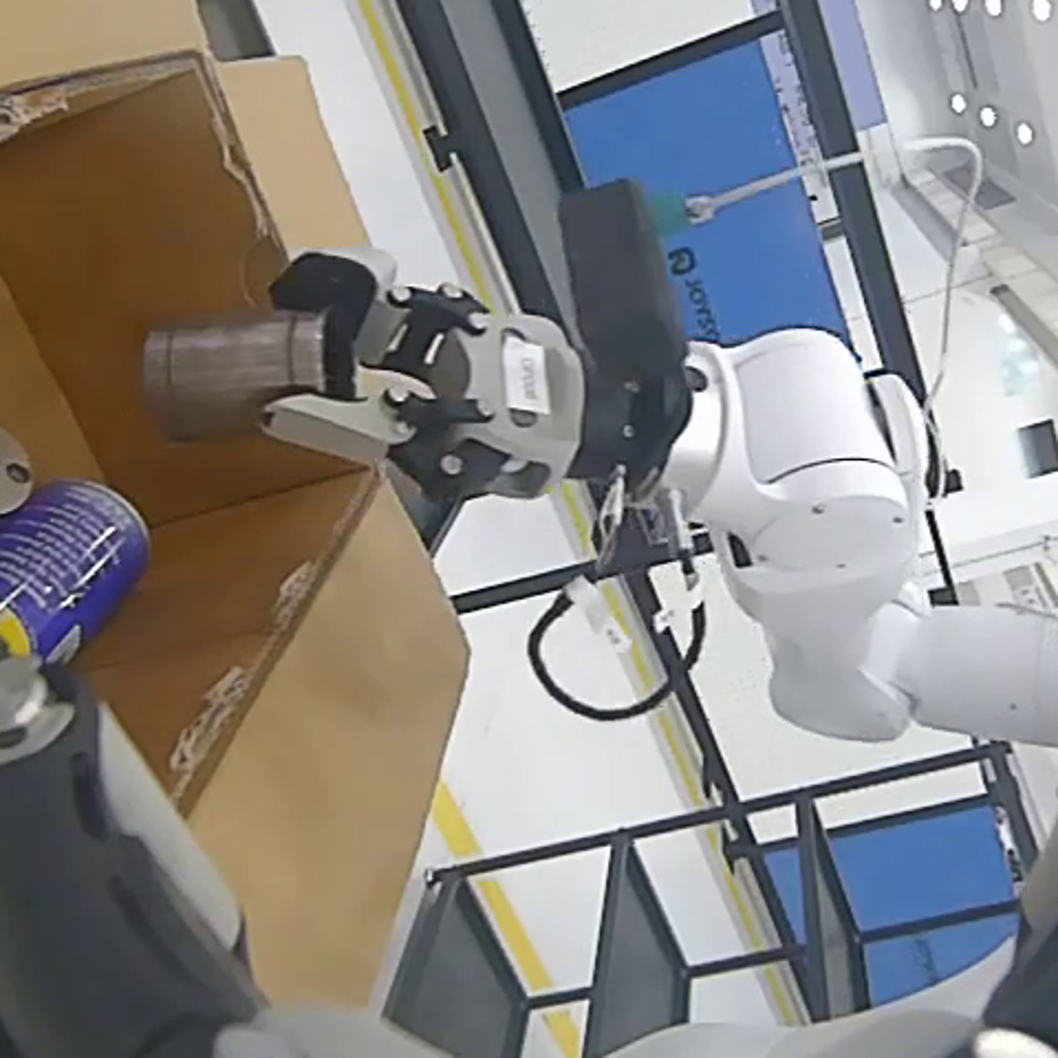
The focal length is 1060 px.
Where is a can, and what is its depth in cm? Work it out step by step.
Pixel: (62, 560)
Opposite edges: (8, 517), (110, 614)
Span in pixels = sqrt((110 - 8)**2 + (614 - 517)**2) = 141 px
Real span ~ 6.1 cm
Depth = focal length * real span / span in pixels = 1060 * 6.1 / 141 = 45.9 cm
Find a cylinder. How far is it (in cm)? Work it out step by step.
Pixel: (210, 375)
Opposite edges: (143, 387), (325, 363)
Span in pixels = sqrt((325 - 143)**2 + (387 - 363)**2) = 184 px
Real span ~ 7.0 cm
Depth = focal length * real span / span in pixels = 1060 * 7.0 / 184 = 40.3 cm
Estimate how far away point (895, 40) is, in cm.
641.9
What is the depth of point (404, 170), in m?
3.229
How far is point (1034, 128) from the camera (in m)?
6.454
